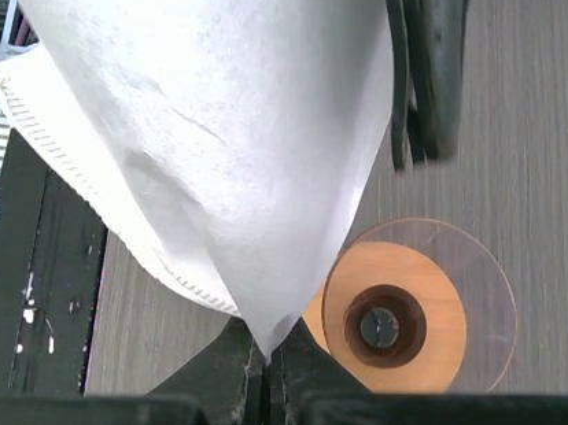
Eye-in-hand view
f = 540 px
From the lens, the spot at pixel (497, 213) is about 56.3 centimetres away.
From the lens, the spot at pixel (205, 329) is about 49.3 centimetres away.
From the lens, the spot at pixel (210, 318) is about 49.6 centimetres away.
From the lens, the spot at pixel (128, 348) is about 47.9 centimetres away.
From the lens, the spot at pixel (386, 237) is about 39.3 centimetres away.
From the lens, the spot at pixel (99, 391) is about 46.7 centimetres away.
